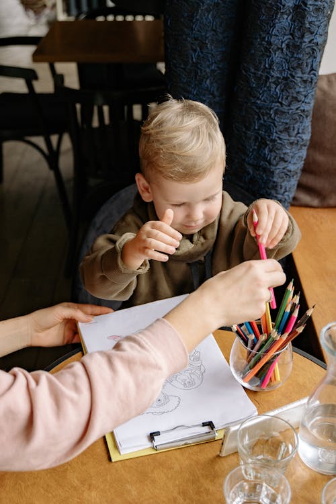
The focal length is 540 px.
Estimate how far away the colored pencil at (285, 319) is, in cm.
95.6
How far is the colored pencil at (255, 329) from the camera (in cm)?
98.1
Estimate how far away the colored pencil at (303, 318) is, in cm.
90.4
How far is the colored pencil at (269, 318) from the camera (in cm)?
95.0
